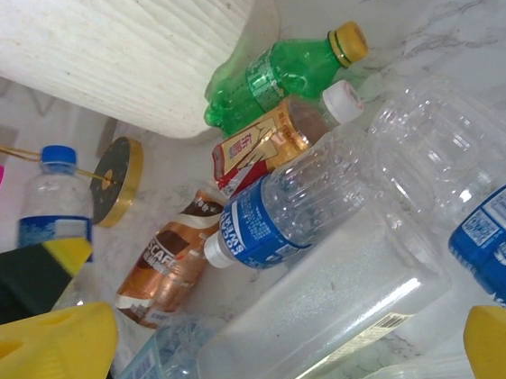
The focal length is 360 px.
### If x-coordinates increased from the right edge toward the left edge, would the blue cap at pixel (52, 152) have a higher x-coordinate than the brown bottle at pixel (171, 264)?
Yes

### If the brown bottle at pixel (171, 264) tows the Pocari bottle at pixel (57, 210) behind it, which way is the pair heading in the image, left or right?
Right

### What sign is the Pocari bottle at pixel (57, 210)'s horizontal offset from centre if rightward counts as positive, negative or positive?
Negative

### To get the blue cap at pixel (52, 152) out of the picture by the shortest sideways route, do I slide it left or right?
Left

